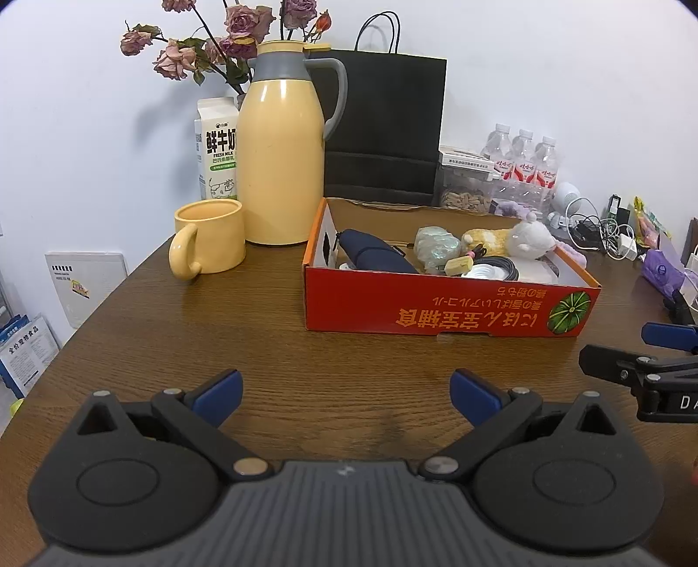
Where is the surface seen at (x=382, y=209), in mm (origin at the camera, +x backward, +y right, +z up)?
(-480, 53, 124)

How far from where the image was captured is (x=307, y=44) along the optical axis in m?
0.365

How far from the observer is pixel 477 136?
0.628m

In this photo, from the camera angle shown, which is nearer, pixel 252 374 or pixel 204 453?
pixel 204 453

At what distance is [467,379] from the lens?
121 millimetres

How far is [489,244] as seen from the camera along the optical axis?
0.415m

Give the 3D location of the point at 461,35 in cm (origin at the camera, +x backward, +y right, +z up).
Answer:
(-50.5, 24.4, 55.0)

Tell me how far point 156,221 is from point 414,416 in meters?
0.809

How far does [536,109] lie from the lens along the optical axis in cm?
57.6

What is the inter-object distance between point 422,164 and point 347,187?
14.8cm

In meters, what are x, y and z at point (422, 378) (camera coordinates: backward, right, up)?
(-0.270, 0.064, -0.075)

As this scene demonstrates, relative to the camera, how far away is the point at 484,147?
0.639 metres

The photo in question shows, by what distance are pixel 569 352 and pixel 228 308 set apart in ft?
1.270

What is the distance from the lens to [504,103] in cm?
58.0

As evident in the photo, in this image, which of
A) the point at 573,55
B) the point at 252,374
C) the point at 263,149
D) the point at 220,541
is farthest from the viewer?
the point at 573,55

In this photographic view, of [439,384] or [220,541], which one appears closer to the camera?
[220,541]

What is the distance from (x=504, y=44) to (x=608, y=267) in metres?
0.542

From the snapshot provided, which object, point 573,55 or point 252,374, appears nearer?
point 252,374

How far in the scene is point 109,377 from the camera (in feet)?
0.775

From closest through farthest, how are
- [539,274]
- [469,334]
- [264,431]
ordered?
1. [264,431]
2. [469,334]
3. [539,274]

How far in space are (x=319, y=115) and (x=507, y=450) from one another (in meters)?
0.476

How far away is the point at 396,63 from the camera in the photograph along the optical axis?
18.60 inches

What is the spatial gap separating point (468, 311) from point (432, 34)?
604mm
